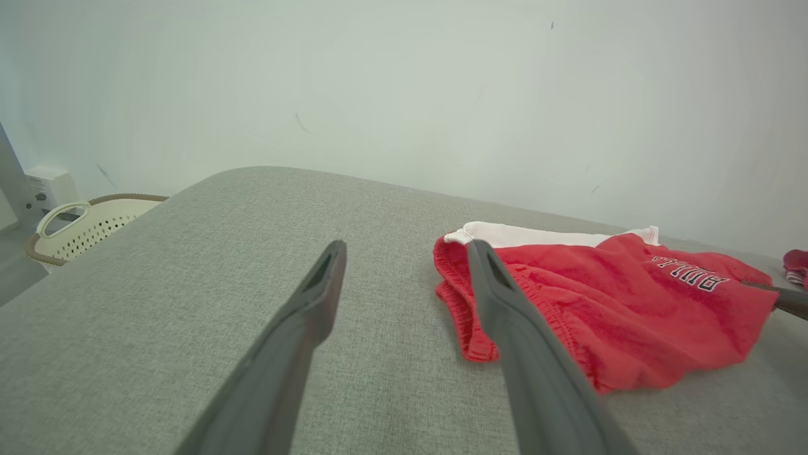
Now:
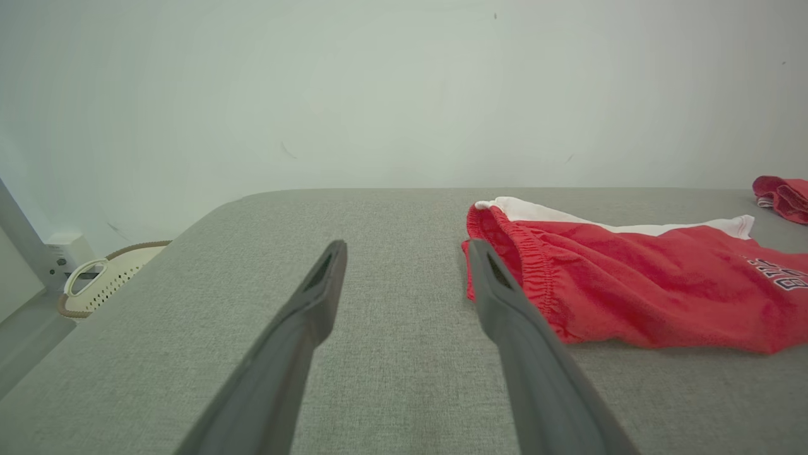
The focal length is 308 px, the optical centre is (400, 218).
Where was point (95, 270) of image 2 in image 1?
[75, 212]
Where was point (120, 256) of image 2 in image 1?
[104, 203]
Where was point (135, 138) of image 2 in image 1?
[142, 81]
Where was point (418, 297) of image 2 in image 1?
[439, 328]
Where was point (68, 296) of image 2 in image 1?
[40, 236]
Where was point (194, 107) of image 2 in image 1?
[212, 59]
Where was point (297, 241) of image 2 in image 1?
[304, 231]
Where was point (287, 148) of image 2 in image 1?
[303, 122]
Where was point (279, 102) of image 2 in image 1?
[304, 72]
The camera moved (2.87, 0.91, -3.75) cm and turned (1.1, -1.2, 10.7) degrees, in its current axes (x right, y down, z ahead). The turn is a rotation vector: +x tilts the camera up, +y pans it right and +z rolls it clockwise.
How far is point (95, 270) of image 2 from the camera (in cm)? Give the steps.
Same point in image 1: (75, 212)
Lens distortion: too large to triangulate
Estimated depth ≈ 65.4 cm
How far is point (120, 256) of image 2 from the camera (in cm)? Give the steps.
Same point in image 1: (104, 203)
Lens distortion: too large to triangulate
Estimated depth ≈ 67.1 cm
